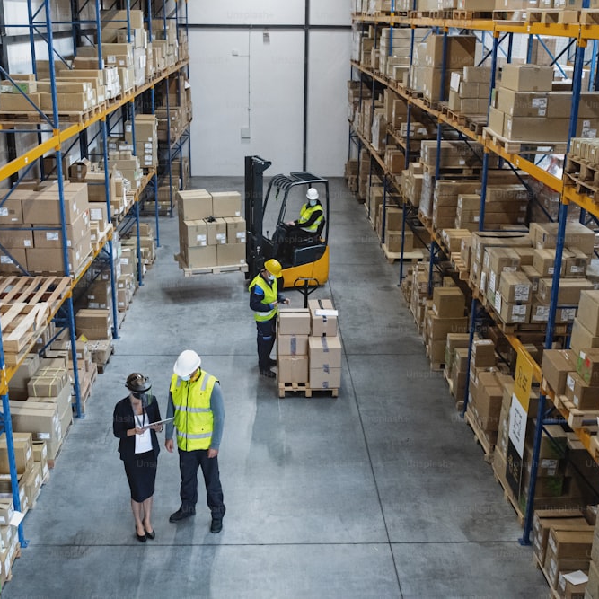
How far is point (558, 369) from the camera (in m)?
6.348
